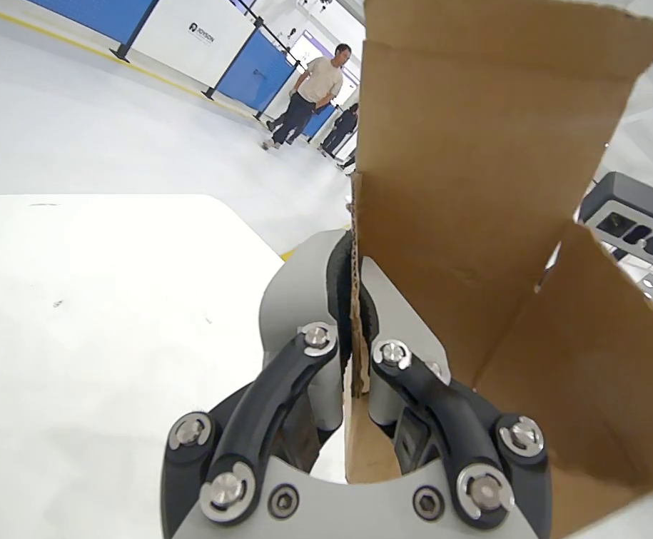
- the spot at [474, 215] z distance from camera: 14 cm
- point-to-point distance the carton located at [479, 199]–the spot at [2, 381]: 34 cm
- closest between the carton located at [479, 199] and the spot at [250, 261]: The carton located at [479, 199]
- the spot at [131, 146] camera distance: 205 cm
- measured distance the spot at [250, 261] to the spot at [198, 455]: 57 cm
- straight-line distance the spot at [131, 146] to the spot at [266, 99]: 331 cm
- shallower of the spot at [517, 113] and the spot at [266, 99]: The spot at [517, 113]
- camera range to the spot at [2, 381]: 25 cm
